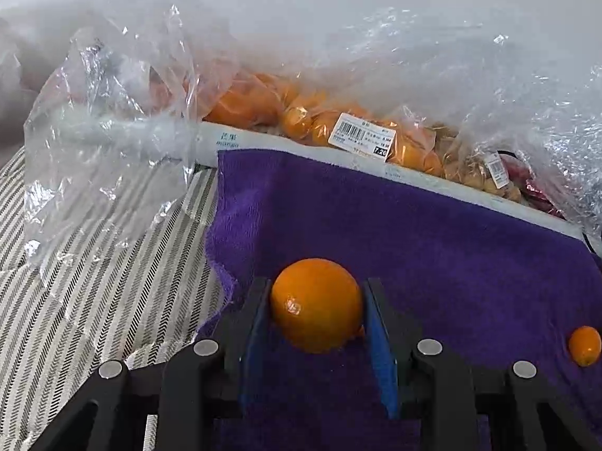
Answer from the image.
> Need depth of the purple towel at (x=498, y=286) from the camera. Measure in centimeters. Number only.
22.0
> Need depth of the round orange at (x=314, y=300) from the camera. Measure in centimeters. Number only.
10.4
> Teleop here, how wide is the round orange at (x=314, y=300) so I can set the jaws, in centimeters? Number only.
3.2
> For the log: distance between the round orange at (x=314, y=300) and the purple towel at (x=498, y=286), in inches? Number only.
7.4
